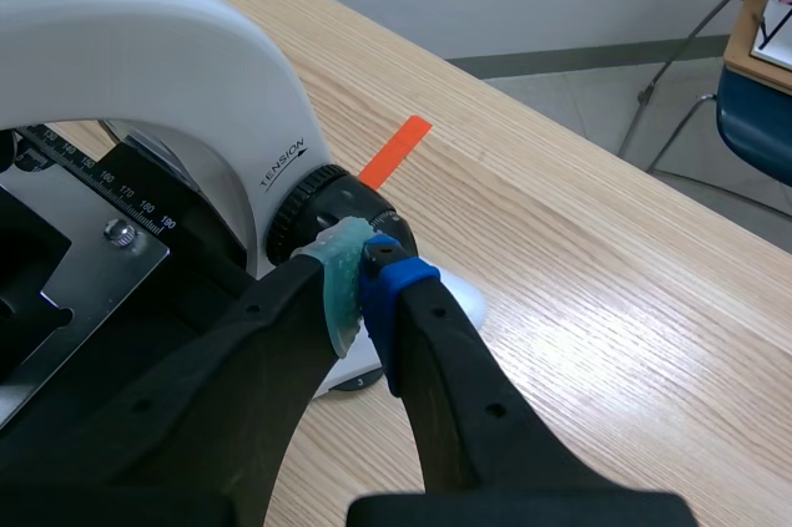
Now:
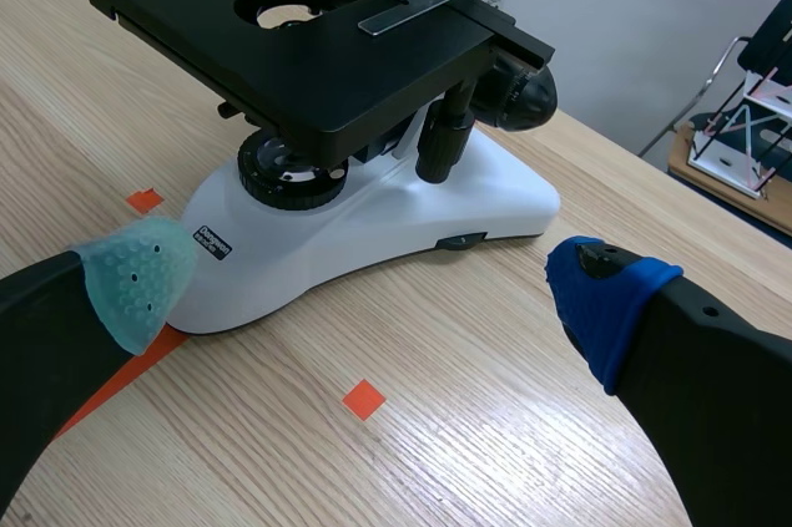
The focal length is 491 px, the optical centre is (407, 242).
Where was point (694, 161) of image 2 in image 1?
[759, 50]
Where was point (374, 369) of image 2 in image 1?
out of view
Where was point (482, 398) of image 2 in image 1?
out of view
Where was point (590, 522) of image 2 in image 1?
out of view
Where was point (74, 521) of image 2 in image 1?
out of view
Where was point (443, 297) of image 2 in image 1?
[346, 447]
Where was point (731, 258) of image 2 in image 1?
[742, 311]
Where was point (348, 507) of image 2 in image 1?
out of view
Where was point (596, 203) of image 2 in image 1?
[559, 258]
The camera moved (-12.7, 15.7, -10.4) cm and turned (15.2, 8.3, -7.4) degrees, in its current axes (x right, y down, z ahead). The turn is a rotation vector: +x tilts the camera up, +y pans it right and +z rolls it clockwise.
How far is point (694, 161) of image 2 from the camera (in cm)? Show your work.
In image 1: (759, 50)
Lens distortion: small
Without the rotation = (759, 50) rotated by (-15.2, -8.3, 7.4) degrees = (657, 234)
Parallax in y = 234 - 161 = 73 px
Pixels from centre = 234 - 242 = -8 px
Depth = (focal length × move down - pixels from centre × move ahead) / parallax = (491 × 15.7 - (-8) × (-10.4)) / 73 = (7708.7 - 83.2) / 73 = 7625.5 / 73 = 104.5 cm
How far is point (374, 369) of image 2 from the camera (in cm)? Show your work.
In image 1: out of view, so can't triangulate
Estimated depth ≈ 31.3 cm
